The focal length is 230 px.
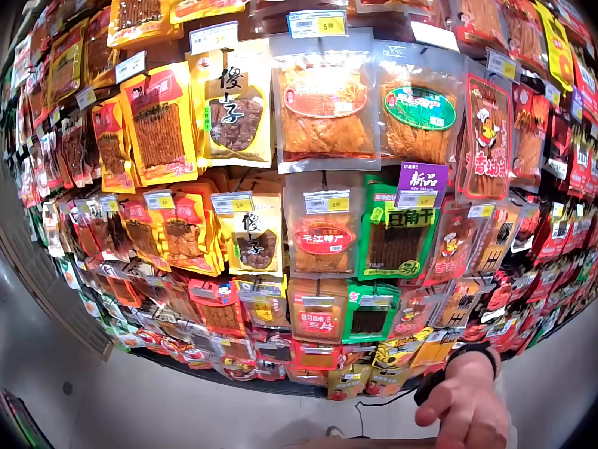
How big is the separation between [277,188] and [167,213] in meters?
0.298

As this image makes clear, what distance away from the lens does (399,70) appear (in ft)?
1.018

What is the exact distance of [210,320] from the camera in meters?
0.716

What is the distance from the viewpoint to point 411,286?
65.6 cm

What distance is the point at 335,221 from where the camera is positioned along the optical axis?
50.9 centimetres

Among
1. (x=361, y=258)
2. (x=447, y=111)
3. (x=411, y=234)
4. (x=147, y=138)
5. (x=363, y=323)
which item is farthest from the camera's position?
(x=363, y=323)

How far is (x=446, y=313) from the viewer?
0.679 metres

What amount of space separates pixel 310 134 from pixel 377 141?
111 mm

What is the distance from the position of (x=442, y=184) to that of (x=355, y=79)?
9.38 inches

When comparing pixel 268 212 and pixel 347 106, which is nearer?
pixel 347 106

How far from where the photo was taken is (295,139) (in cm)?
36.2

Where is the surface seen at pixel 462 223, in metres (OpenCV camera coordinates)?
(0.395, 0.000, 0.451)

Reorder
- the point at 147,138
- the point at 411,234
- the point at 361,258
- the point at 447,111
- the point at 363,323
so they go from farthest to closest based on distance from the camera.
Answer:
the point at 363,323 → the point at 361,258 → the point at 411,234 → the point at 147,138 → the point at 447,111

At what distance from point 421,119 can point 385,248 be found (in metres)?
0.312

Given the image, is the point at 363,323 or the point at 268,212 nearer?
the point at 268,212

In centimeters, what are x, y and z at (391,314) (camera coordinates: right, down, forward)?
(28.7, 27.8, 63.1)

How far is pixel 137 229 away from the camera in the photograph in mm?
576

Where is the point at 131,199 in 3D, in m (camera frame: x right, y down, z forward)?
(-0.467, -0.066, 0.517)

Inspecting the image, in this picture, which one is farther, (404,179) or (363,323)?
(363,323)

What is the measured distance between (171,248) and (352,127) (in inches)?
21.28

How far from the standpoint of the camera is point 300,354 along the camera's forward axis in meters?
0.869

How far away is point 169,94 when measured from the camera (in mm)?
348

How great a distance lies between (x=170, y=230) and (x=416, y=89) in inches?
25.44
